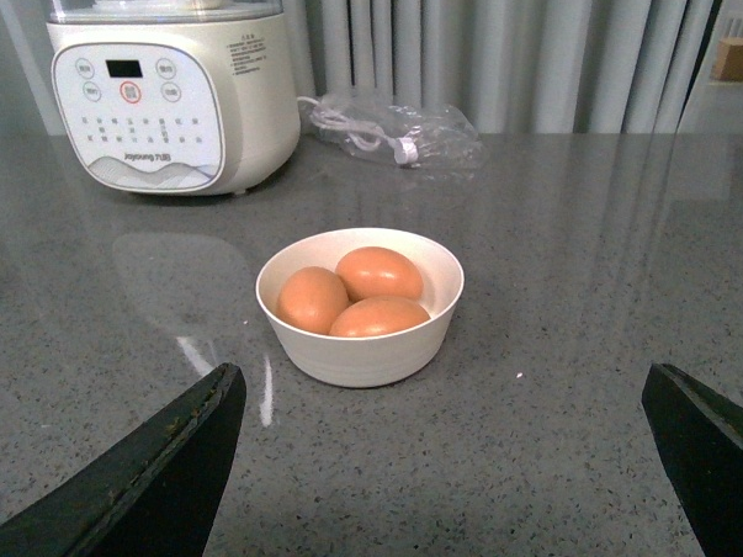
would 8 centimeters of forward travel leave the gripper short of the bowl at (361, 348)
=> Yep
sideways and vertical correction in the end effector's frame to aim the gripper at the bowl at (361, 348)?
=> Move 2.5 centimeters to the left and 8.4 centimeters down.
